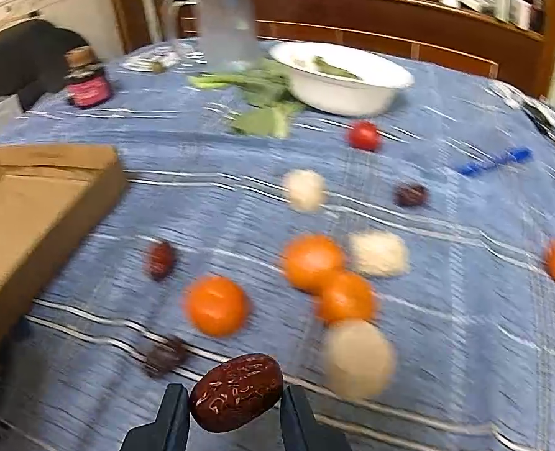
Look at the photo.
**Question:** The surface at <285, 99> vs the surface at <491, 165>: how much deeper into the scene is the first?
**Answer:** 8.7 cm

**Question:** The surface at <514, 180> vs the surface at <288, 404>: is the first one nearer the camera? Yes or no?
**Answer:** no

**Question:** In terms of depth, which comes first from the camera: the surface at <424, 404> or the surface at <96, 219>?
**Answer:** the surface at <424, 404>

**Question:** Given 10 cm, is the surface at <229, 304> nearer the camera than that? Yes or no?
**Answer:** no

**Question:** how far is the surface at <96, 219> from the surface at <285, 99> in real life
**Answer:** 25.1 cm

**Question:** I'm wondering how far the surface at <424, 404> is from the surface at <229, 304>.
**Answer:** 11.6 cm

